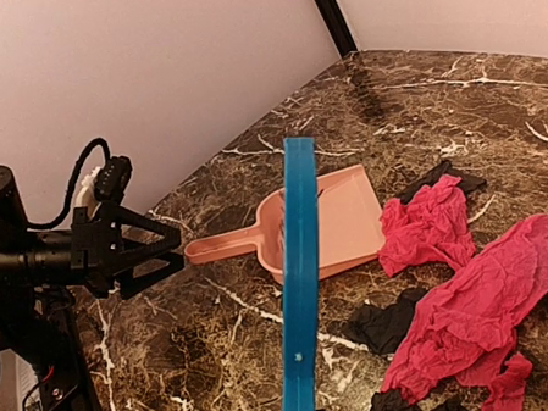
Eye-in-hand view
Q: If I'm looking through this camera, how far away is point x=245, y=175, in inches? Use a full sentence.
A: In camera coordinates, point x=245, y=175 has a depth of 23.8 inches.
Q: closer to camera: point x=236, y=21 or point x=53, y=273? Use a full sentence.
A: Point x=236, y=21 and point x=53, y=273 differ in depth, and the closer of them is point x=53, y=273.
Q: What's the extra depth of point x=378, y=38 beyond point x=330, y=327, in inches? Use a full sentence.
A: Along the optical axis, point x=378, y=38 lies beyond point x=330, y=327 by 17.0 inches.
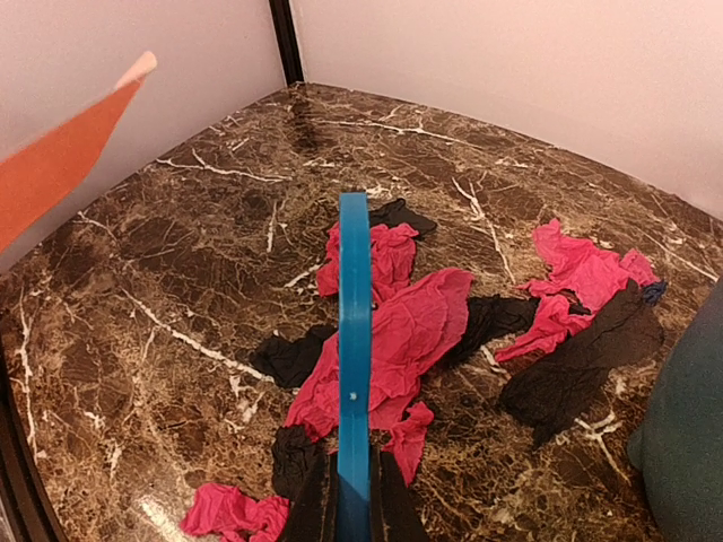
Q: If I'm looking through this camera, how far away is point x=351, y=342, in inches? Use a full sentence.
A: In camera coordinates, point x=351, y=342 has a depth of 3.5 inches.
Q: closer to camera: point x=462, y=105 or point x=477, y=224? Use a full sentence.
A: Point x=462, y=105 and point x=477, y=224 differ in depth, and the closer of them is point x=477, y=224.
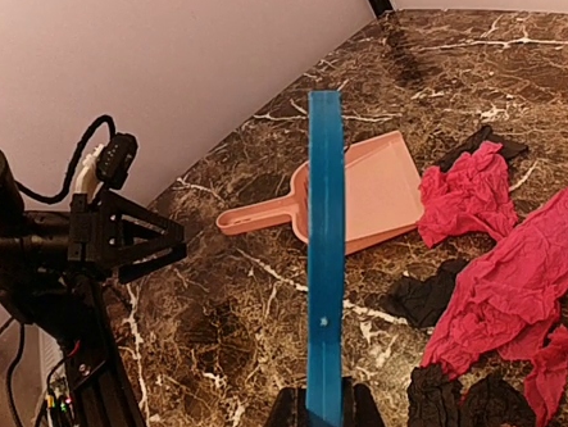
Q: If I'm looking through this camera, how far away is point x=534, y=30, in inches? Use a full sentence.
A: In camera coordinates, point x=534, y=30 has a depth of 19.0 inches.
Q: closer to camera: point x=86, y=289 or point x=417, y=168? Use a full sentence.
A: Point x=86, y=289 and point x=417, y=168 differ in depth, and the closer of them is point x=417, y=168.
